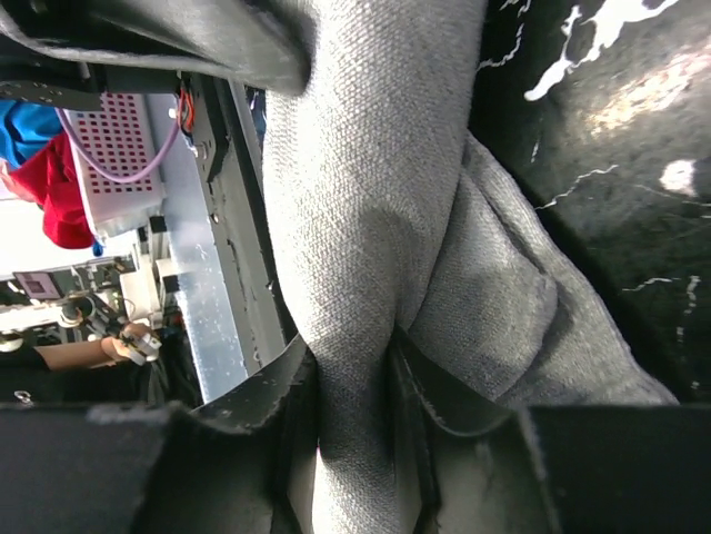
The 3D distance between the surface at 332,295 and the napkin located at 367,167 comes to 32 mm.
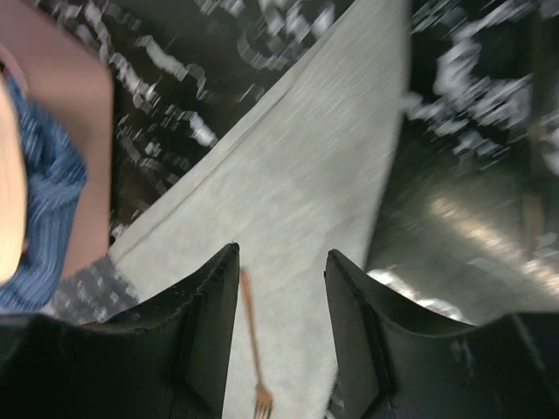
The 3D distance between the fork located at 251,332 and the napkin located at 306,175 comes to 193 mm.
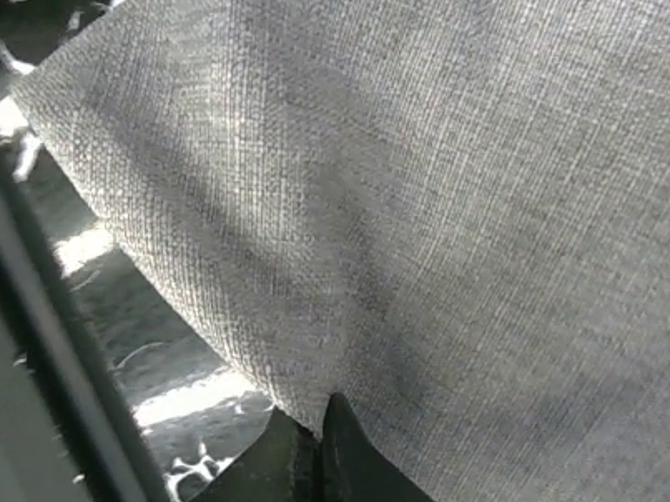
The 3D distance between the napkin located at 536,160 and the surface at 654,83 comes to 23 mm.
